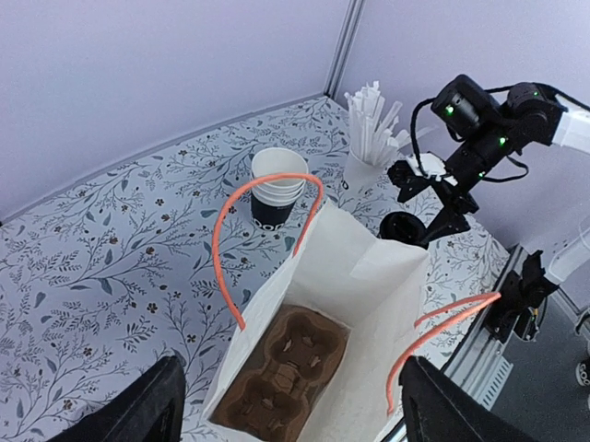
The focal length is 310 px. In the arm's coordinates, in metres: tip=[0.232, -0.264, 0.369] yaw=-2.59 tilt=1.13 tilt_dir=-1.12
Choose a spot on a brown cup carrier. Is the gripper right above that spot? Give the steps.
Brown cup carrier: pixel (293, 361)
Going straight down, the gripper lands at: (239, 413)
Offset right in the picture: about 0.070 m
Offset up in the picture: about 0.078 m
Picture right, in the arm's axes = (cos(yaw), sin(yaw)) = (cos(-2.59), sin(-2.59)) = (-0.852, -0.524)
Picture up, in the arm's axes = (-sin(yaw), cos(yaw)) = (0.524, -0.852)
Move = offset right * picture right + offset up * picture up = 0.070 * (-0.852, -0.524) + 0.078 * (0.524, -0.852) = (-0.019, -0.103) m
Goal = tip + move = (0.232, -0.264) + (-0.019, -0.103) = (0.213, -0.367) m
Length of the move = sqrt((-0.019)^2 + (-0.103)^2) = 0.105 m
Lined up (within 0.02 m)? 0.105 >= 0.02, so no
